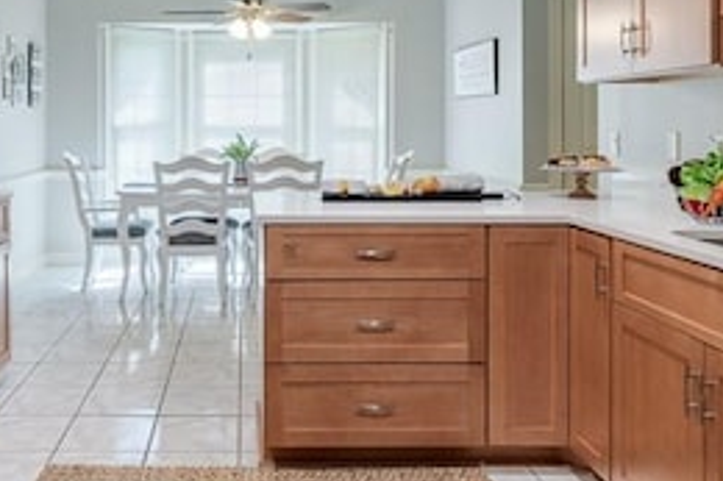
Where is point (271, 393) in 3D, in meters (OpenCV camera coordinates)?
(-0.33, 0.51, 2.85)

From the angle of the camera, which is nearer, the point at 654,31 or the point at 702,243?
the point at 702,243

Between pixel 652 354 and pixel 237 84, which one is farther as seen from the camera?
pixel 237 84

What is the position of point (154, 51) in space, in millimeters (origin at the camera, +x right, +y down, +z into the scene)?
(-1855, -1683, 6838)

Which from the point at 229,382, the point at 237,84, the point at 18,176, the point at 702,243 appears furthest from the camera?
the point at 237,84

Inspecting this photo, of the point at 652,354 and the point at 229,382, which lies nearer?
the point at 652,354

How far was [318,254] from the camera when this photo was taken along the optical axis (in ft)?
9.21

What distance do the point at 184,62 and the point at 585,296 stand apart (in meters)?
5.02

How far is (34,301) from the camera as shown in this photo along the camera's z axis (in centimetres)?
527

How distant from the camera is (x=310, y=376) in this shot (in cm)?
286

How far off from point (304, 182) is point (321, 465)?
2.61 meters

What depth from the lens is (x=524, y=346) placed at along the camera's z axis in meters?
2.95

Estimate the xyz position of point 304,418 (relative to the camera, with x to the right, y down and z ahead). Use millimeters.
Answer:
(-214, 588, 2875)

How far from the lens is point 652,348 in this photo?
97.3 inches

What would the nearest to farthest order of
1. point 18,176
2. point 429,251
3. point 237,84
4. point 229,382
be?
1. point 429,251
2. point 229,382
3. point 18,176
4. point 237,84

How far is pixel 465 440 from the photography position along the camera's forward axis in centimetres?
297

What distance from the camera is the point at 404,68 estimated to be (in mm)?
7110

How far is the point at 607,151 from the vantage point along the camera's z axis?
3.98 metres

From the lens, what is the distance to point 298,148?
23.8ft

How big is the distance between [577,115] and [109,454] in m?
3.55

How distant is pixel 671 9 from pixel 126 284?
3732mm

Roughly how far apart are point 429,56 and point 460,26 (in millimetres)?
602

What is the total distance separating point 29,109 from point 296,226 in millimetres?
4238
